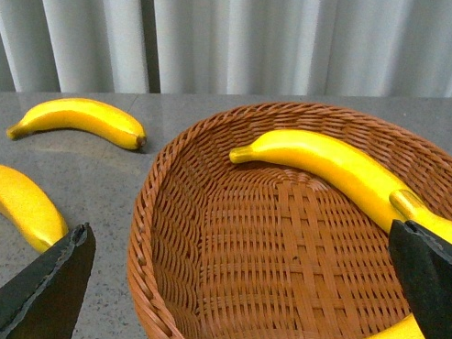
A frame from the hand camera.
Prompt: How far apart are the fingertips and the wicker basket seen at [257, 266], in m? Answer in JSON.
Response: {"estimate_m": 0.189}

